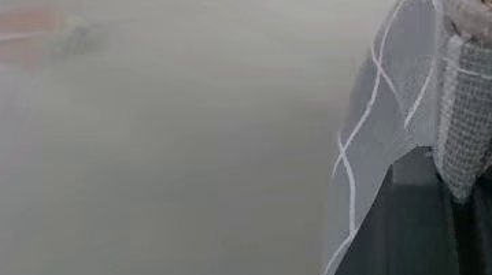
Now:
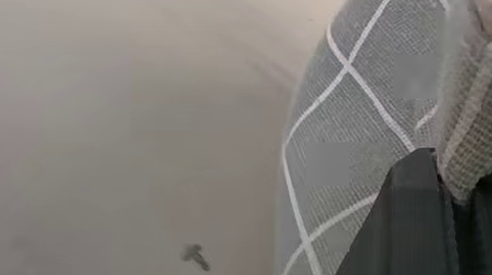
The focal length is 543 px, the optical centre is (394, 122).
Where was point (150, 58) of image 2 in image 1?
[295, 144]
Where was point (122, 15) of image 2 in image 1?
[267, 113]
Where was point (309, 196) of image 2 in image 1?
hidden
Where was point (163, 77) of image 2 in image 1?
[309, 159]
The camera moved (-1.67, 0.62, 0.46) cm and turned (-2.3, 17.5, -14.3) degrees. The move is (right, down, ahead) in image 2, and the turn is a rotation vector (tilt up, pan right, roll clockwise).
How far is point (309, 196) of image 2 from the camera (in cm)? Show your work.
Match in image 1: hidden, so can't triangulate
Depth ≈ 15.0 cm
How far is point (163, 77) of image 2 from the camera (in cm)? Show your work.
Match in image 1: (309, 159)
Lens distortion: small
Without the rotation = (309, 159) rotated by (2.3, -17.5, 14.3) degrees = (122, 93)
Parallax in x = 122 - 163 = -41 px
Pixels from centre = 122 - 394 = -272 px
Depth = (focal length × move right - pixels from centre × move ahead) / parallax = (543 × (-1.67) - (-272) × 0.46) / (-41) = (-906.81 - (-125.12)) / (-41) = -781.69 / (-41) = 19.1 cm
